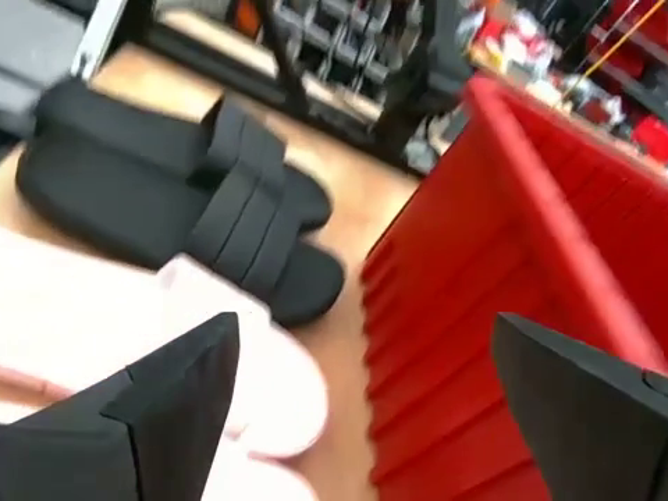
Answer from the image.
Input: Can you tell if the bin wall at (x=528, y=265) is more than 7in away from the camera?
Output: yep
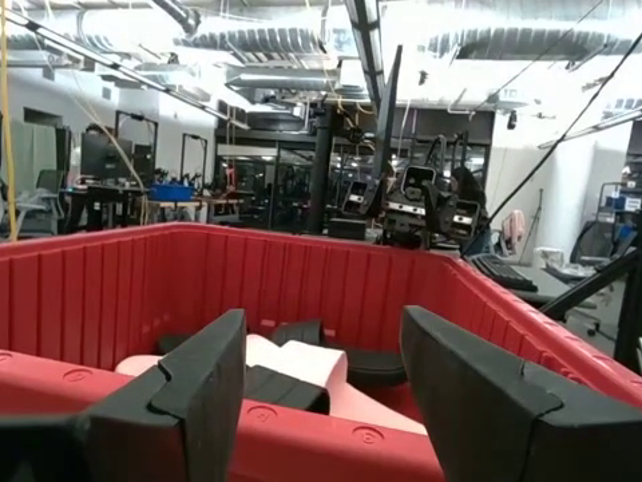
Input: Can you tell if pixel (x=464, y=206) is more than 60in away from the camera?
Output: nope
